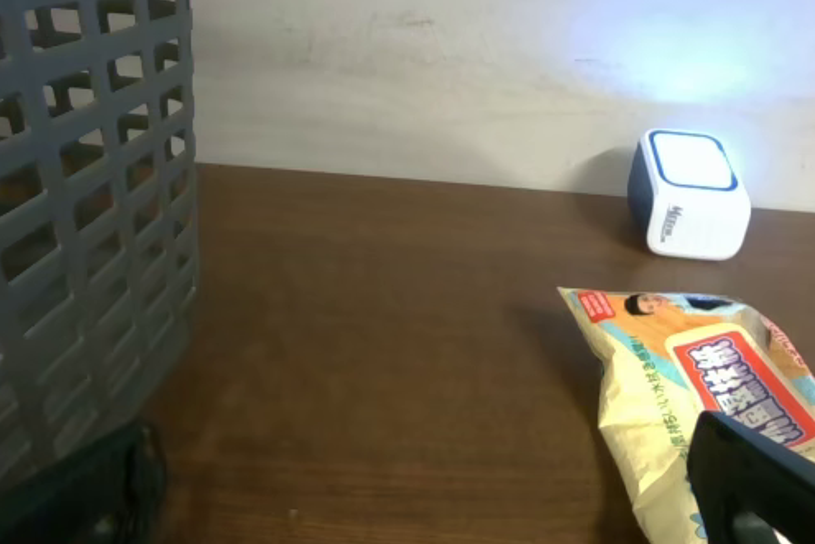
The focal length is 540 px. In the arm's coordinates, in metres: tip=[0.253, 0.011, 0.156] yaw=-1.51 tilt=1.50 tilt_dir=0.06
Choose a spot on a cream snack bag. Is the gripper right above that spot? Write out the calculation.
Cream snack bag: at (695, 353)
Spot straight below the gripper: below the picture
Error right in the picture ≈ 0.165 m
Error up in the picture ≈ 0.176 m
Picture right, in the arm's axes = (cos(yaw), sin(yaw)) = (cos(-1.51), sin(-1.51)) = (0.061, -0.998)
Picture up, in the arm's axes = (-sin(yaw), cos(yaw)) = (0.998, 0.061)
Move = error right × picture right + error up × picture up = 0.165 × (0.061, -0.998) + 0.176 × (0.998, 0.061) = (0.186, -0.154) m
New position = tip + move = (0.253, 0.011) + (0.186, -0.154) = (0.439, -0.143) m
Distance to move = √(0.186² + (-0.154)²) = 0.241 m
Lined up (within 0.02 m)? 0.241 ≥ 0.02, so no
